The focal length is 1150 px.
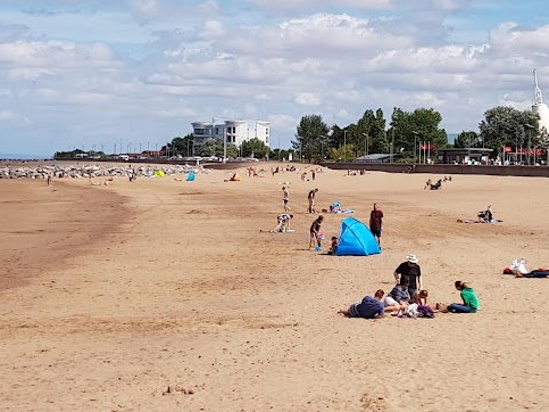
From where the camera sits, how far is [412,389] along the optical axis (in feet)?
43.7

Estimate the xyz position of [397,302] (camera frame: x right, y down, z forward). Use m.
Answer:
(2.01, 1.57, 18.93)

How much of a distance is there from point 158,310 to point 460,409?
8.96 meters

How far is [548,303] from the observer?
20017 millimetres

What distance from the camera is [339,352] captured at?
15.7 metres

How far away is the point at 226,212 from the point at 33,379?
3578 centimetres

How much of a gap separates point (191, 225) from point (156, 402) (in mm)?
28817

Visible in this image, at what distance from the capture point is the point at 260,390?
13430 mm

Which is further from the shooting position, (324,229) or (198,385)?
(324,229)

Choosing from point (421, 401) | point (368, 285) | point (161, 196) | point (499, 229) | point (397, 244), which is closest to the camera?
point (421, 401)

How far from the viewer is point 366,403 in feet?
41.7

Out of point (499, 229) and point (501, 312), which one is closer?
point (501, 312)

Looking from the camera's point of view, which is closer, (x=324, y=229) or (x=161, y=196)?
(x=324, y=229)

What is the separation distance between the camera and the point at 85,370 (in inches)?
592

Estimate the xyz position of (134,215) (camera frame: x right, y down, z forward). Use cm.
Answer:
(-595, 41, 4937)

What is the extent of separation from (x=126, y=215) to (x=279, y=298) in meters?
29.0

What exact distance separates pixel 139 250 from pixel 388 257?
7210 millimetres

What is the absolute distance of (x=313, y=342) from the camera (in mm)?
16577

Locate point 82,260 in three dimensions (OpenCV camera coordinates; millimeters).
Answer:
(-4942, 1386, 29909)

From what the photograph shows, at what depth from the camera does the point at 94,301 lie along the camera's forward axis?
21.7m

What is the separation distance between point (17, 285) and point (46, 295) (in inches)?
85.6

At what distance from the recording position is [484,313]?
62.3ft

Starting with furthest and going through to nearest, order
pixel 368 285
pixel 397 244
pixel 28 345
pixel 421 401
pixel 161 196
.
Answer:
pixel 161 196, pixel 397 244, pixel 368 285, pixel 28 345, pixel 421 401
